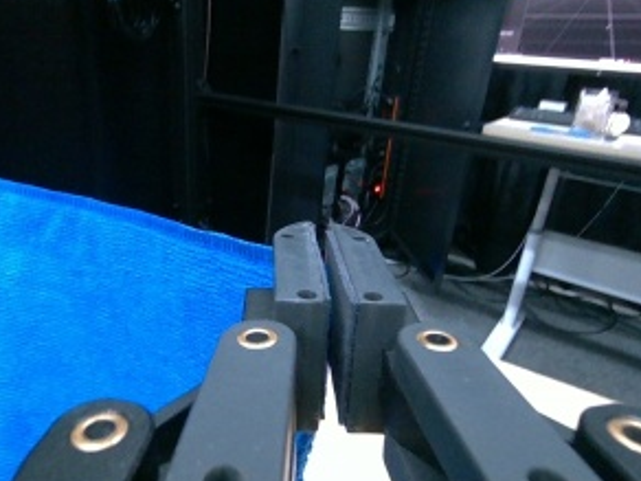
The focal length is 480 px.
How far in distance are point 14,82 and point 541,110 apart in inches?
55.97

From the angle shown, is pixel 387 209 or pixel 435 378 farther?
pixel 387 209

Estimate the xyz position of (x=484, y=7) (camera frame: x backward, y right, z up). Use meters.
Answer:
(-1.449, 0.476, 0.684)

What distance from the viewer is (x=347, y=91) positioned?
6.745ft

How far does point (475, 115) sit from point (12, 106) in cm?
129.7

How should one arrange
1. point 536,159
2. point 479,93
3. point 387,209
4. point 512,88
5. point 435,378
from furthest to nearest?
1. point 387,209
2. point 512,88
3. point 479,93
4. point 536,159
5. point 435,378

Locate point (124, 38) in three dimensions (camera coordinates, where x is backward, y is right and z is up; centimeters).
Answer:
(-138.6, -58.9, 60.6)

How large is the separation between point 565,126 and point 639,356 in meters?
0.915

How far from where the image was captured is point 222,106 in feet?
4.847

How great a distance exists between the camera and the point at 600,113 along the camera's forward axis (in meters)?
1.155

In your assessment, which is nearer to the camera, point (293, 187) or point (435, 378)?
point (435, 378)

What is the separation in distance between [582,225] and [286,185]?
1077mm

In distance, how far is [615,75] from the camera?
4.500 feet

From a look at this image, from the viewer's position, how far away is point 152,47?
146.0 cm

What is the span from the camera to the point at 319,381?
3.27 inches

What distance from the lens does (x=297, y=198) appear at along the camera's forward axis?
1653mm

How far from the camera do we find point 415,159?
6.434 ft
